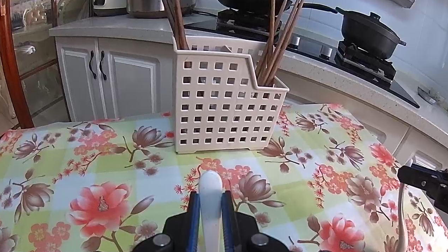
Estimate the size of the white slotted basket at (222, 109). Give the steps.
Actual span ≈ 15.8 cm
Opposite edges: (229, 38), (232, 148)
Apparent span = √((232 − 229)² + (148 − 38)²) = 110 px
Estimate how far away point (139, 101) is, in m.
0.801
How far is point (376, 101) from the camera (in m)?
0.424
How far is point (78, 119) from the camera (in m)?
1.076
